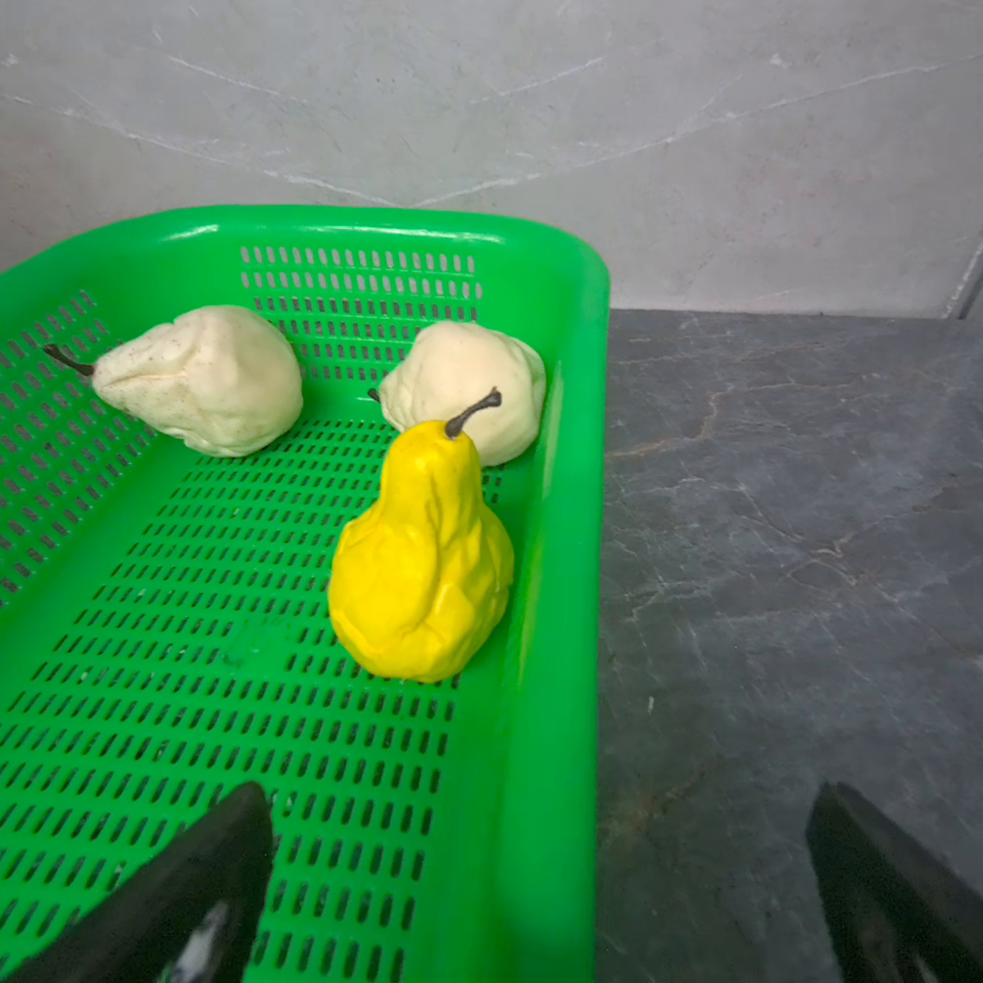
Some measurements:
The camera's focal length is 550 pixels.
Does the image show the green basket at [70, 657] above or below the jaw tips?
Above
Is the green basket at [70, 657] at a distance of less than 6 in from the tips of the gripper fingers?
No
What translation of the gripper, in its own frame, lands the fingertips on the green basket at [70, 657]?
7.6 in to the left, then 2.5 in down, then 4.1 in forward
